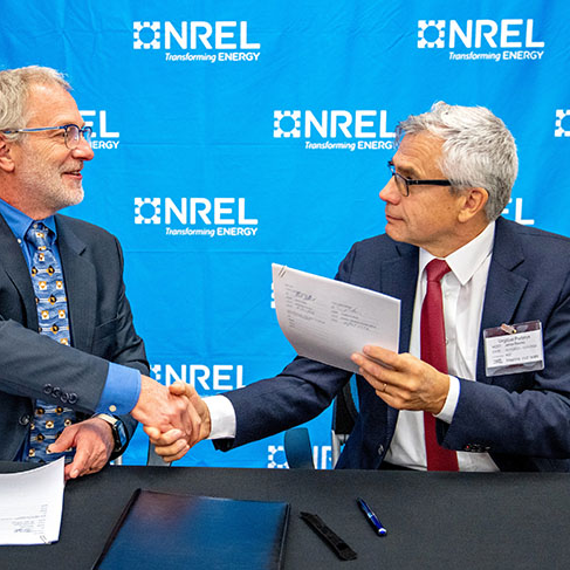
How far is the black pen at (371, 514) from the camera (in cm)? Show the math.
Edges: (357, 498), (384, 536)
True span parallel to the image plane ≈ 9.3 cm
Apparent span = √((384 - 357)² + (536 - 498)²) = 47 px
Focal length ≈ 730 px
Distance from the camera = focal length × true span / apparent span = 730 × 9.3 / 47 = 144.4 cm
